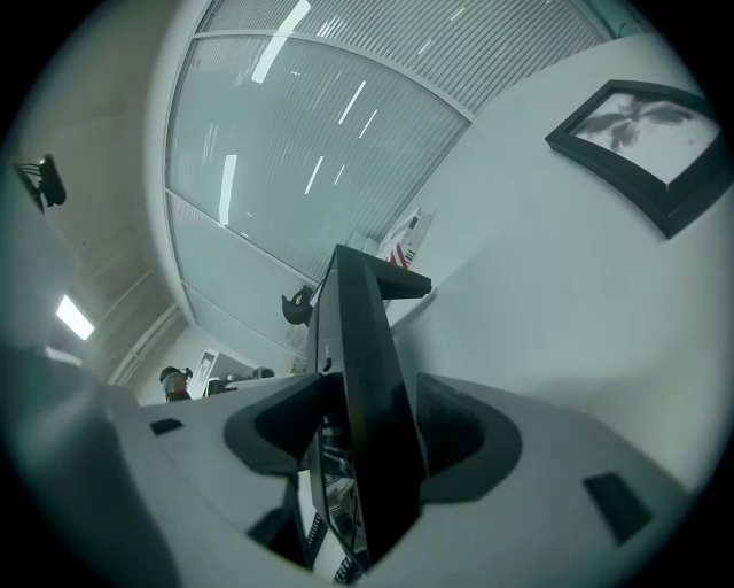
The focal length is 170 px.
Operator: Which is closer to the camera if you compare the telephone at column 360, row 356 and point column 325, row 188?
Robot: The telephone at column 360, row 356.
Operator: Which is closer to the camera if you compare point column 514, row 332 and point column 475, row 309?
Robot: Point column 514, row 332.
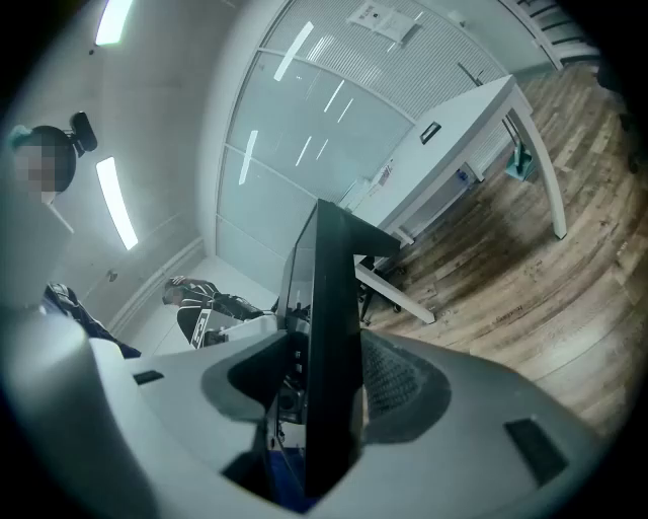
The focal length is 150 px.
Operator: Which is closer to the camera if you compare point column 207, row 244 and point column 246, row 199?
Robot: Point column 246, row 199.
Operator: Which is closer to the camera if you compare point column 216, row 280 and point column 365, row 127?
Robot: Point column 365, row 127.
